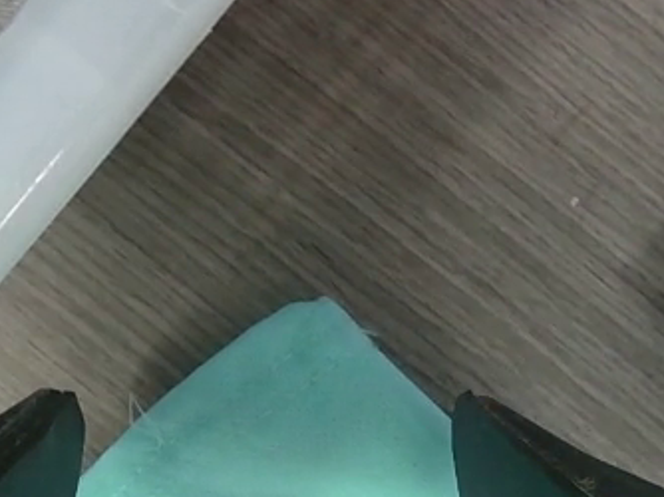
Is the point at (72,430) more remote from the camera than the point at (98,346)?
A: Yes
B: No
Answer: B
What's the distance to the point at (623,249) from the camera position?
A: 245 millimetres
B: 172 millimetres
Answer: B
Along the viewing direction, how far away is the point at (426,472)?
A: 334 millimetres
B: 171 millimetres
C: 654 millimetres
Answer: B
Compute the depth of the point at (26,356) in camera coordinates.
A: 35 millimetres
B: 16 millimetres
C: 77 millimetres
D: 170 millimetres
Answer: D
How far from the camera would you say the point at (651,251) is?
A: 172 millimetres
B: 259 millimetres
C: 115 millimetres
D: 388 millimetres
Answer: A
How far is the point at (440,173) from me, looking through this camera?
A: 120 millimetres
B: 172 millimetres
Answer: B
